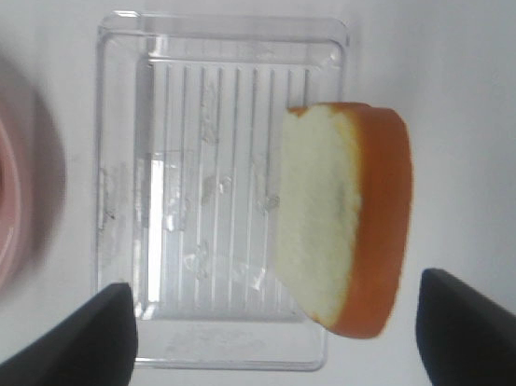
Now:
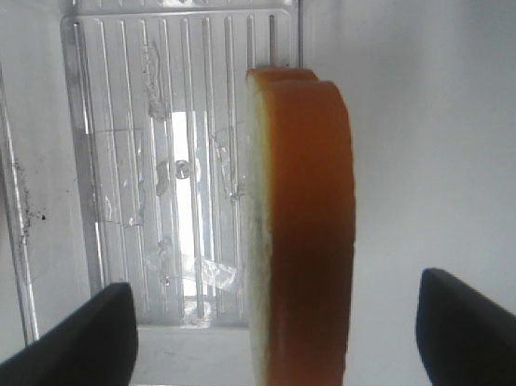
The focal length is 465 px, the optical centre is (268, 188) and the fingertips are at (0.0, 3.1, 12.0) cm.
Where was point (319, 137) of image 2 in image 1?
[392, 141]
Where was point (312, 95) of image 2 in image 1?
[383, 117]
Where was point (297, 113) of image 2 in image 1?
[376, 126]
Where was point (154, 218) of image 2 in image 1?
[196, 225]
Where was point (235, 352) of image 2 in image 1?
[260, 338]
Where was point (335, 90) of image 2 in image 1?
[393, 112]
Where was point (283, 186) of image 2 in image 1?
[370, 170]
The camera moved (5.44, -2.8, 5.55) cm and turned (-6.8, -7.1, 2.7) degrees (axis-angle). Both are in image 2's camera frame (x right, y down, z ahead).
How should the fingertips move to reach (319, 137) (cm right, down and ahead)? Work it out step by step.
Match in image 1: (392, 141)
Lens distortion: small
Without the rotation = (392, 141) rotated by (6.8, 7.1, -2.7) degrees = (456, 73)
Shift in x = 456 - 319 = 137 px
Pixels from centre = 456 - 268 = 188 px
Depth = (focal length × move right - pixels from centre × move ahead) / shift = (465 × 5.44 - 188 × 5.55) / 137 = (2529.6 - 1043.4) / 137 = 1486.2 / 137 = 10.8 cm
Right of the camera = (x - centre x) × depth / focal length = (319 - 268) × 10.8 / 465 = 1.2 cm
Down from the camera = (y - centre y) × depth / focal length = (137 - 188) × 10.8 / 465 = -1.2 cm
Offset = (right, down, depth) - fingertips = (1.2, -1.2, 10.8) - (0.0, 3.1, 12.0) = (1.2, -4.3, -1.2) cm
Between the fingers? no
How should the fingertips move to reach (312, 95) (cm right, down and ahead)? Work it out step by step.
Match in image 1: (383, 117)
Lens distortion: small
Without the rotation = (383, 117) rotated by (6.8, 7.1, -2.7) degrees = (445, 48)
Shift in x = 445 - 312 = 133 px
Pixels from centre = 445 - 268 = 177 px
Depth = (focal length × move right - pixels from centre × move ahead) / shift = (465 × 5.44 - 177 × 5.55) / 133 = (2529.6 - 982.35) / 133 = 1547.25 / 133 = 11.6 cm
Right of the camera = (x - centre x) × depth / focal length = (312 - 268) × 11.6 / 465 = 1.1 cm
Down from the camera = (y - centre y) × depth / focal length = (95 - 188) × 11.6 / 465 = -2.3 cm
Offset = (right, down, depth) - fingertips = (1.1, -2.3, 11.6) - (0.0, 3.1, 12.0) = (1.1, -5.4, -0.4) cm
Between the fingers? no
